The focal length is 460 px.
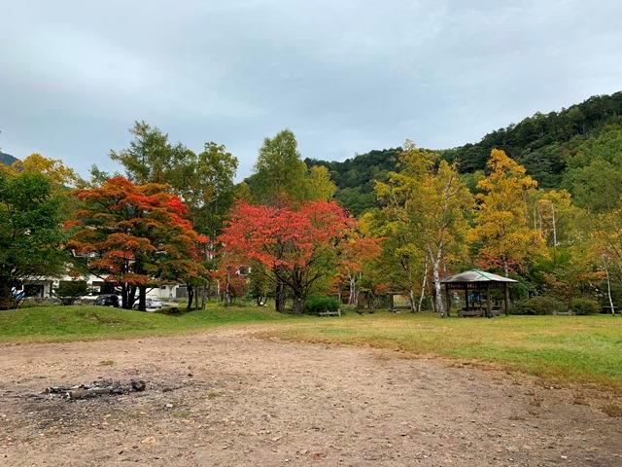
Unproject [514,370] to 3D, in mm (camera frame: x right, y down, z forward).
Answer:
(3434, 2303, 7766)

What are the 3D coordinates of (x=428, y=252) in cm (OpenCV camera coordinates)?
(667, 108, 2622)

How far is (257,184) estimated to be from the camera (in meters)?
28.8

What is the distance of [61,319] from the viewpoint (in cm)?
1623

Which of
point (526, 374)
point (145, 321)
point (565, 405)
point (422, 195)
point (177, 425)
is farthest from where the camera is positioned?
point (422, 195)

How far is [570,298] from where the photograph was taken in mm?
25125

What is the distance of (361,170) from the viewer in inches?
2844

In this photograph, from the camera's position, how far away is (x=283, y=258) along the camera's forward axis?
24266mm

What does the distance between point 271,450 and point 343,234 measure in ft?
71.0

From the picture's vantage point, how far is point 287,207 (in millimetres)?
25062

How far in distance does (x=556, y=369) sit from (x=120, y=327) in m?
14.0

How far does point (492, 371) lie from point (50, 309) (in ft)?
51.1

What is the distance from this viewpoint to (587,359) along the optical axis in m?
8.67

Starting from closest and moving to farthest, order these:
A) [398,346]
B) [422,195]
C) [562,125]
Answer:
[398,346]
[422,195]
[562,125]

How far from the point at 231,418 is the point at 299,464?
4.83 feet

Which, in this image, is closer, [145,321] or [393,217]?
[145,321]

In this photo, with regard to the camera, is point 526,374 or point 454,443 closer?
point 454,443

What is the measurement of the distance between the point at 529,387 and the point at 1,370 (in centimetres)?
849

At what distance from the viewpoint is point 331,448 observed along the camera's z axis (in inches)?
158

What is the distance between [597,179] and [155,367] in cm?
2250

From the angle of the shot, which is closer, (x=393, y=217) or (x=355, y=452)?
(x=355, y=452)

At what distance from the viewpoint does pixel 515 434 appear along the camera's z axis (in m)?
4.42

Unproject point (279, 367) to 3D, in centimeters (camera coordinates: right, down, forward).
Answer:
(-56, 239, 822)
